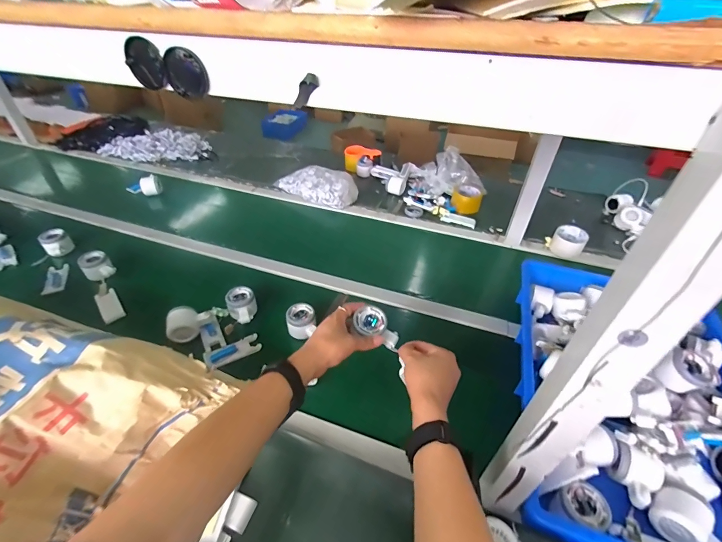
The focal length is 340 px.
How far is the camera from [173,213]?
145.1cm

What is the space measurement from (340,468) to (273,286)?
1.529ft

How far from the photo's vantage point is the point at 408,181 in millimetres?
1285

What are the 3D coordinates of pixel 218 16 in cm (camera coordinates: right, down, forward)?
(-9.8, -17.5, 23.5)

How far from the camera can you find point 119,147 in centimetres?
159.4

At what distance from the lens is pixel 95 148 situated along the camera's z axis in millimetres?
1639

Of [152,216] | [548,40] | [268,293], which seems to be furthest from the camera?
[152,216]

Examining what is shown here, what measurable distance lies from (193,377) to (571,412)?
1.554 feet

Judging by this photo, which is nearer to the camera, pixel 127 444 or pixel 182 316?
pixel 127 444

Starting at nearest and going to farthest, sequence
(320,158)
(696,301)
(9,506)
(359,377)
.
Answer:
1. (696,301)
2. (9,506)
3. (359,377)
4. (320,158)

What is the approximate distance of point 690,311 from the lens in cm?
21.1

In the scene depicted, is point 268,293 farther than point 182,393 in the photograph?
Yes

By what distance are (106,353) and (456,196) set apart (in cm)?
104.5

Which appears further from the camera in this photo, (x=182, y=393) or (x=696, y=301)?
(x=182, y=393)

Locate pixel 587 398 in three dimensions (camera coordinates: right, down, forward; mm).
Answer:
(186, 104, 282)

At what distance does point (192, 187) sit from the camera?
4.689 ft

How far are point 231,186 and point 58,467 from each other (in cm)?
115.0

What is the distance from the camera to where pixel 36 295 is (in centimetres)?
86.8

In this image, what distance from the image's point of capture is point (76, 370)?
1.433 feet

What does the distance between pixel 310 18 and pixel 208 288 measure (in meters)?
0.78

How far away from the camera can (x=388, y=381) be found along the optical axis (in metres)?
0.65

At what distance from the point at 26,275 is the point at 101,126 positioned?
1345 millimetres

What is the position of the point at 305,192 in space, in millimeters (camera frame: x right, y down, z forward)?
(-194, -272, 1193)
